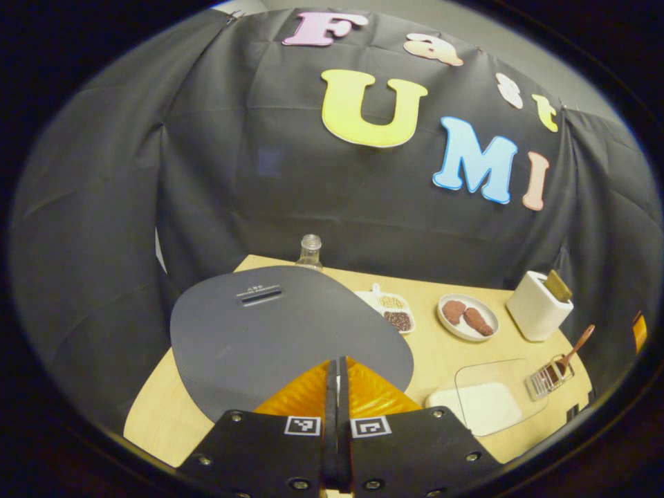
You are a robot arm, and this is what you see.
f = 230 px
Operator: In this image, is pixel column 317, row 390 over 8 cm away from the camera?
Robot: Yes.
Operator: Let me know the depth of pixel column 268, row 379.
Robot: 14.4 cm.
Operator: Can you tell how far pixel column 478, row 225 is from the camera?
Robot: 71.4 cm.
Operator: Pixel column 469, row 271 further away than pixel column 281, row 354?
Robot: Yes.
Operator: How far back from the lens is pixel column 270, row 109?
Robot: 54.1 cm.
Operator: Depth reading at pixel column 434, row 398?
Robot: 28.0 cm.
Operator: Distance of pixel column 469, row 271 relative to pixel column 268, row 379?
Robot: 93.7 cm.
